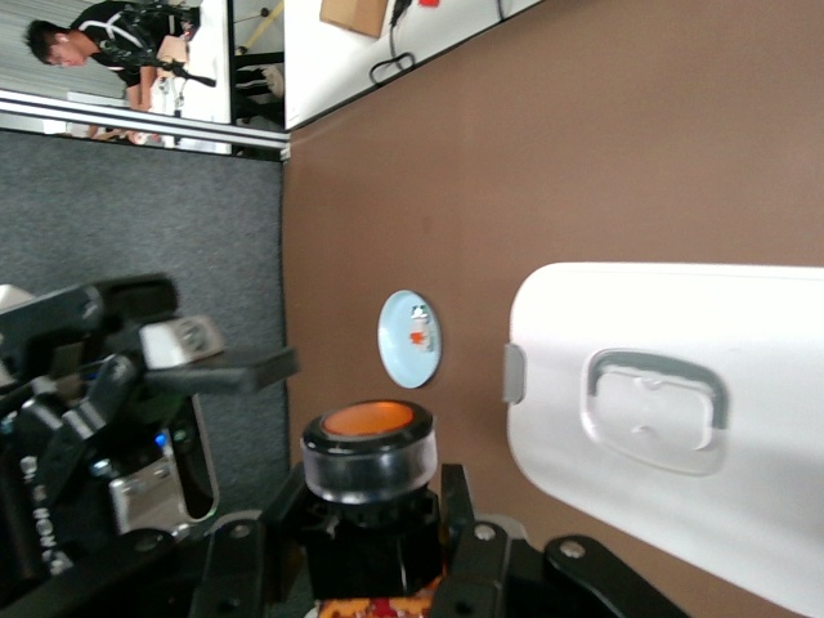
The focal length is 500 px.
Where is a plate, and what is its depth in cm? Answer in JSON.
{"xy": [407, 322], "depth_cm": 94.4}
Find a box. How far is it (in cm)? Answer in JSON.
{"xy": [367, 22], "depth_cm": 97.9}
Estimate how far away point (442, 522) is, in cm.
13.6
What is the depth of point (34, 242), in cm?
116.6
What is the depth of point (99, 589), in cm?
9.6
